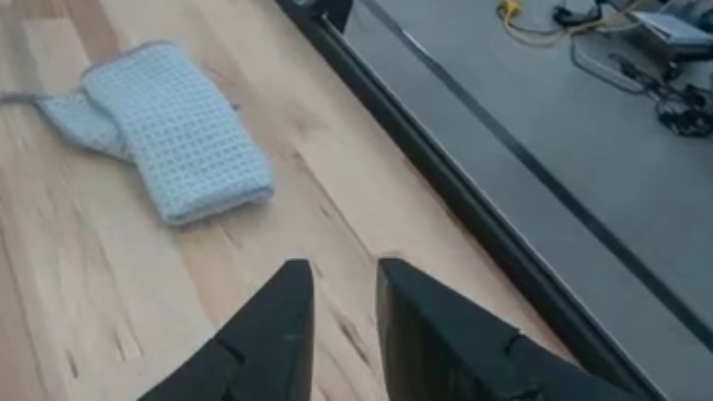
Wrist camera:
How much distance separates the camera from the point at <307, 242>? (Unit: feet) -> The depth of the point at <307, 242> is 1.4 feet.
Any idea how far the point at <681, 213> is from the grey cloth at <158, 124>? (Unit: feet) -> Taking depth into account, the point at <681, 213> and the grey cloth at <158, 124> are 7.3 feet apart.
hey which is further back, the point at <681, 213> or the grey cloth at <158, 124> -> Of the pair the point at <681, 213> and the grey cloth at <158, 124>, the one farther out is the point at <681, 213>.
